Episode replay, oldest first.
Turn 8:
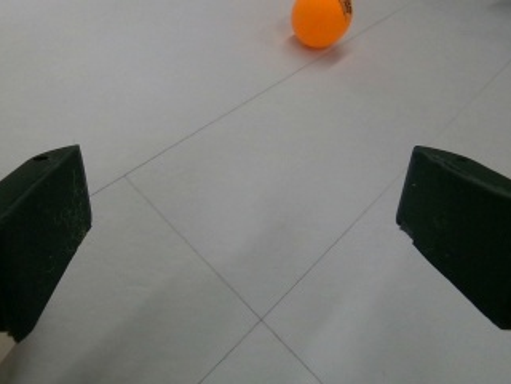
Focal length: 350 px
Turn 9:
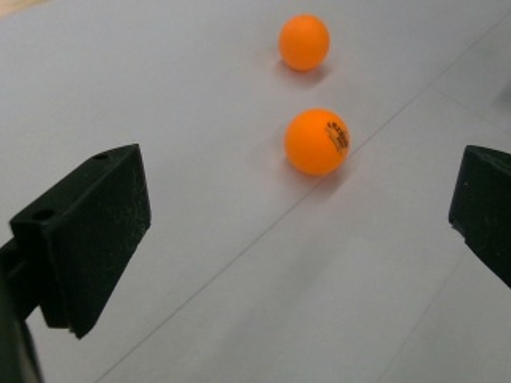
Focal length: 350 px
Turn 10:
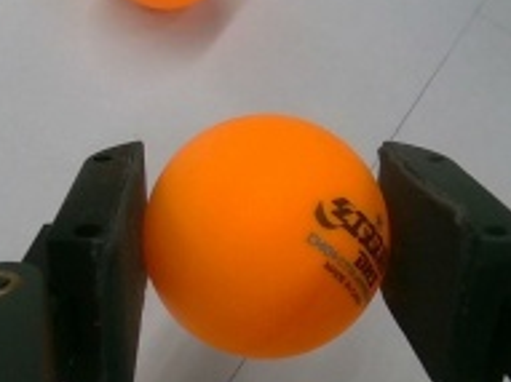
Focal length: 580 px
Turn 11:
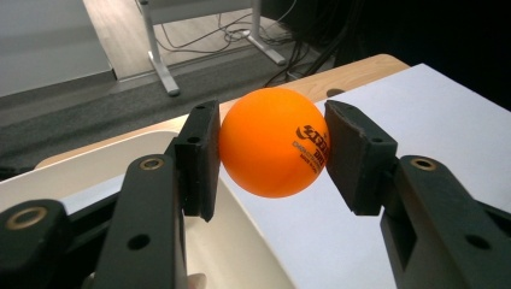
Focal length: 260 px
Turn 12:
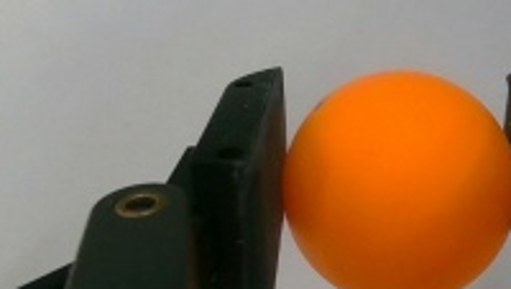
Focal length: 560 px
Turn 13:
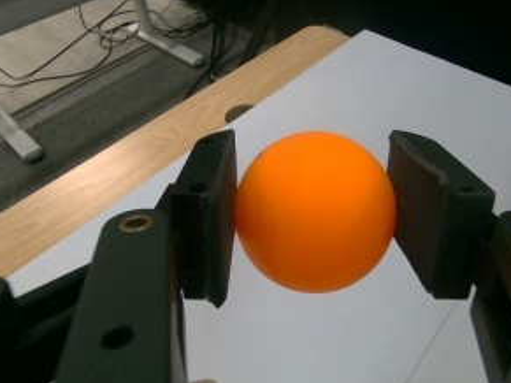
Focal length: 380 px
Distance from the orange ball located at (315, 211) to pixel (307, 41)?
approx. 58.3 centimetres
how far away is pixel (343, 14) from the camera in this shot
approx. 150.9 centimetres
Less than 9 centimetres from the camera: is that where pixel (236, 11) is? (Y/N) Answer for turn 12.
N
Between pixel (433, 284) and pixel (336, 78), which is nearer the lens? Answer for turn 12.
pixel (433, 284)
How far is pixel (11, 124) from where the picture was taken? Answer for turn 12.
approx. 20.9 centimetres
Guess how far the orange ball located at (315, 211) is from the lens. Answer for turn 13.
approx. 9.4 centimetres
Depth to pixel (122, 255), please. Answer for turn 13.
approx. 6.9 centimetres
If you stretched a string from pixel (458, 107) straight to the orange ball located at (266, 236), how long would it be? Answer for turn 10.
approx. 13.6 centimetres
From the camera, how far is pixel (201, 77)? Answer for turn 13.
approx. 173.3 centimetres
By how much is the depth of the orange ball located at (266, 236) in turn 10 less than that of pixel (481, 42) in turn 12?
13.6 centimetres
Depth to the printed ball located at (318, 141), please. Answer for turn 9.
approx. 19.5 centimetres
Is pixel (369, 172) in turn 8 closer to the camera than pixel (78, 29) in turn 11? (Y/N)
Y
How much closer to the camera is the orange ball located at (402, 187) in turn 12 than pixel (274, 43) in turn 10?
10.2 centimetres
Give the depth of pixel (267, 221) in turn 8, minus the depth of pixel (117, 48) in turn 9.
-12.8 centimetres
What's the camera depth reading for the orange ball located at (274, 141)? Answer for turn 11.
approx. 9.6 centimetres
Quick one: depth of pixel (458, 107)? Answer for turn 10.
approx. 19.1 centimetres
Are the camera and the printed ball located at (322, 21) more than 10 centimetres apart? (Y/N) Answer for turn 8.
Y
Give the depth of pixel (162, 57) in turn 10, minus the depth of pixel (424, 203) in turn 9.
-3.4 centimetres
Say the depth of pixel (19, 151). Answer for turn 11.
approx. 125.3 centimetres
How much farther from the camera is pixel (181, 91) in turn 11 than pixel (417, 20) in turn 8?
133.9 centimetres
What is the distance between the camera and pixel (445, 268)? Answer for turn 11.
approx. 5.2 centimetres
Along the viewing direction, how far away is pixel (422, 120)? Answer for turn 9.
approx. 25.5 centimetres
